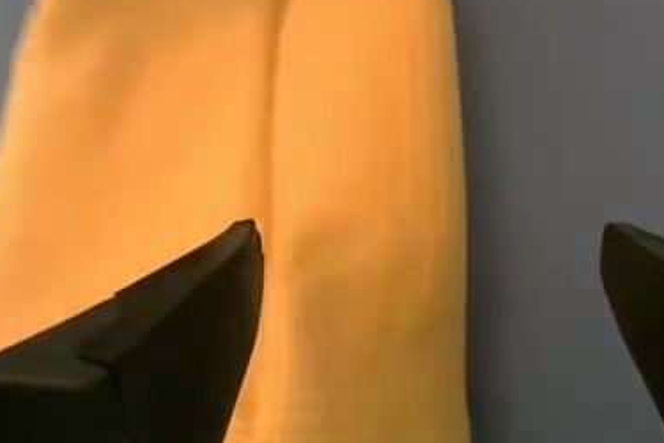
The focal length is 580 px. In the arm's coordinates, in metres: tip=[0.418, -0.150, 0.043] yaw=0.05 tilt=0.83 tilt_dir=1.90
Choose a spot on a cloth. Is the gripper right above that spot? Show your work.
Cloth: at (167, 147)
Where the gripper would land: (471, 305)
Offset right in the image ≈ -0.089 m
Offset up in the image ≈ 0.049 m
Image right, in the arm's axes = (cos(yaw), sin(yaw)) = (cos(0.05), sin(0.05)) = (0.999, 0.050)
Image up, in the arm's axes = (-sin(yaw), cos(yaw)) = (-0.050, 0.999)
Move = offset right × image right + offset up × image up = -0.089 × (0.999, 0.050) + 0.049 × (-0.050, 0.999) = (-0.091, 0.045) m
Target = tip + move = (0.418, -0.150) + (-0.091, 0.045) = (0.327, -0.105) m
Length of the move = √((-0.091)² + 0.045²) = 0.102 m
Lined up (within 0.02 m)? 0.102 ≥ 0.02, so no
